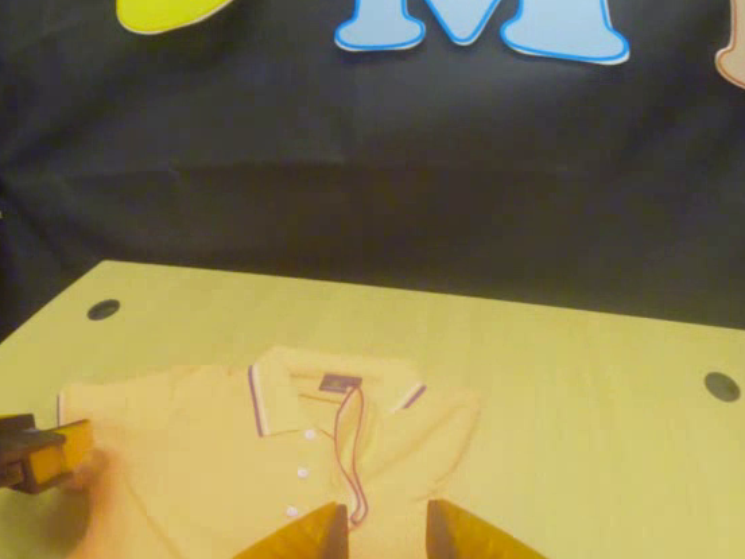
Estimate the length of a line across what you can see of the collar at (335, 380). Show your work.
Physical size ≈ 17.8 cm
Edges: (250, 395), (414, 367)
Size in pixels = √((414 − 250)² + (395 − 367)²) = 166 px
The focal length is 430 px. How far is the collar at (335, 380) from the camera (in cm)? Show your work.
Depth = focal length × physical size / size in pixels = 430 × 17.8 / 166 = 46.1 cm
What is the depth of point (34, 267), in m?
0.618
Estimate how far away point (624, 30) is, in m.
0.346
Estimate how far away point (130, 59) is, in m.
0.463
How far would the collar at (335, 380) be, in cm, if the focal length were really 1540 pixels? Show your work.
Depth = focal length × physical size / size in pixels = 1540 × 17.8 / 166 = 165.1 cm
